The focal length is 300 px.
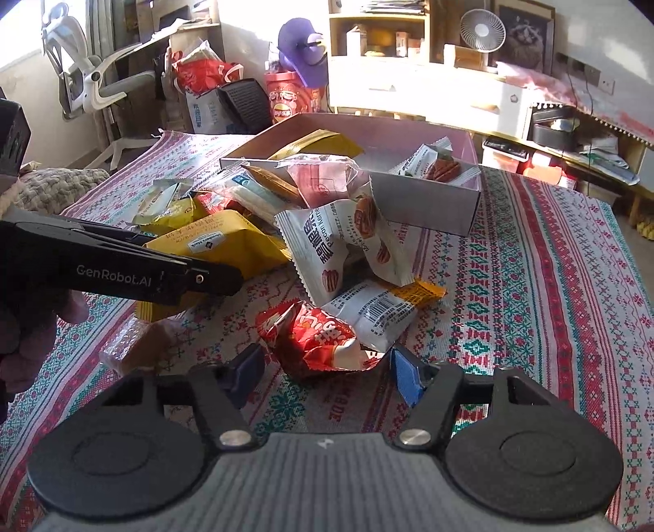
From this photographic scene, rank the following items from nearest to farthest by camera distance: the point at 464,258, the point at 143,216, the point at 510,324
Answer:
the point at 510,324 → the point at 464,258 → the point at 143,216

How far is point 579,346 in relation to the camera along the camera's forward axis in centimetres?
15.1

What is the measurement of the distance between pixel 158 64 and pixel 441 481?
1896 millimetres

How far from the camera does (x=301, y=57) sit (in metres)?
1.01

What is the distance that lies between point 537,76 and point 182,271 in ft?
4.04

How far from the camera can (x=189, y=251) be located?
6.65 inches

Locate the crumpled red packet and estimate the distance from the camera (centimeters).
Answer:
(315,339), 12.8 centimeters

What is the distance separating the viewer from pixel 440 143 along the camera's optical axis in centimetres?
26.9

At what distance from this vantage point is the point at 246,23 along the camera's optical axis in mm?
1166

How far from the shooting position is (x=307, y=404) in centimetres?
14.5

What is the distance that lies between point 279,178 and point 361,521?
21.9cm

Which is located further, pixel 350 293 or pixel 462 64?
pixel 462 64

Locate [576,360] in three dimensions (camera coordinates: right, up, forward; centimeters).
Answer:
(16.6, -5.5, 14.4)

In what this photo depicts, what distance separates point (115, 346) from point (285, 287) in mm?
119

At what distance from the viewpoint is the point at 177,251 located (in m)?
0.17

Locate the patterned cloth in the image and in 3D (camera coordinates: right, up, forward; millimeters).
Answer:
(552,287), at (183, -7, 194)

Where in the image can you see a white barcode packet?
(376, 314)

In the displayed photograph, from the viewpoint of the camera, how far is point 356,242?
0.17m

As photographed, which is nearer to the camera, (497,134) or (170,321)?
(170,321)

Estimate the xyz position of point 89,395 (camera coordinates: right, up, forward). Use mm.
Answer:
(-156, -78, 146)
